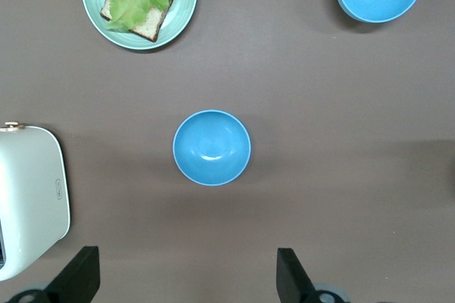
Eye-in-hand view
my fingertips and the nearer-to-toaster blue bowl located at (212, 148): how far apart? (in cm) A rough figure will do. Number only.
=> 40
